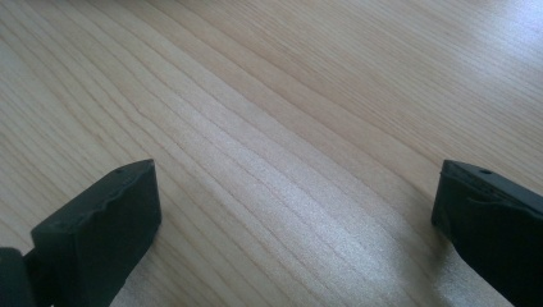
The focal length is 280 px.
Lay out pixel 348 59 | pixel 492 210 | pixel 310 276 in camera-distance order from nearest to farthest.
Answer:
1. pixel 492 210
2. pixel 310 276
3. pixel 348 59

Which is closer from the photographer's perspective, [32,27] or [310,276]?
[310,276]

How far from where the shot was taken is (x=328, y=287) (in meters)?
0.09

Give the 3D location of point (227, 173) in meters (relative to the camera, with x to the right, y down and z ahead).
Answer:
(-0.016, 0.008, 0.104)

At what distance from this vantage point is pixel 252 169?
10.5cm

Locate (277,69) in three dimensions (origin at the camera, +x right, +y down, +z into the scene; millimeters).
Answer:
(3, -38, 126)

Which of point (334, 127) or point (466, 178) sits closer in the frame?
point (466, 178)

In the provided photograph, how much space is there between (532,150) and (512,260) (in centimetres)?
7.3

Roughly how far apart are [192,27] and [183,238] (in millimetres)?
103

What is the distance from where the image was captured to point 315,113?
0.12 m

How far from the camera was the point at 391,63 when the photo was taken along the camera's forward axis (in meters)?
0.13

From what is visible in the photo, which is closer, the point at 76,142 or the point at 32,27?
the point at 76,142

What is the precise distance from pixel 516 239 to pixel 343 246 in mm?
45

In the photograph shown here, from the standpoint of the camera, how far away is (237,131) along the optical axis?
0.367 ft

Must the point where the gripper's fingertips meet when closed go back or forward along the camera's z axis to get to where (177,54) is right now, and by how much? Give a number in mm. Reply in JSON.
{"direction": "forward", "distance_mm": 18}

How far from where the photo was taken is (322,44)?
0.13 metres

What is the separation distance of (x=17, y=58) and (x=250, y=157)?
0.401ft

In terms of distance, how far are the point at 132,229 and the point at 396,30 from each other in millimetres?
144

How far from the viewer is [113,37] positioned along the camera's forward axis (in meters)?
0.14

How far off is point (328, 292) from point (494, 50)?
0.14 meters

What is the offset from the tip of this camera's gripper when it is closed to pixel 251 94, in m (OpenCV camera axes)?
(-0.017, -0.032, 0.008)

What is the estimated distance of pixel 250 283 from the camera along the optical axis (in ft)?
0.29

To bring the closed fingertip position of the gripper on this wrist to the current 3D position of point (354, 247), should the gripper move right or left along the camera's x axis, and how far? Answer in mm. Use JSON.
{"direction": "right", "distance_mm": 19}

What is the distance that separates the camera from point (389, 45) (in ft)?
0.44

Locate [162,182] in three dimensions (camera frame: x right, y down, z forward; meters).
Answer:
(-0.040, 0.011, 0.102)

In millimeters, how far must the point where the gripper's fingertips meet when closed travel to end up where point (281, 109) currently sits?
26

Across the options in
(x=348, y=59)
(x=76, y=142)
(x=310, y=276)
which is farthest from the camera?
(x=348, y=59)
